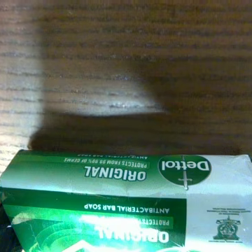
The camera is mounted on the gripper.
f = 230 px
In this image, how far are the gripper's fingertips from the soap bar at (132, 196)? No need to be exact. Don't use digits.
Three centimetres
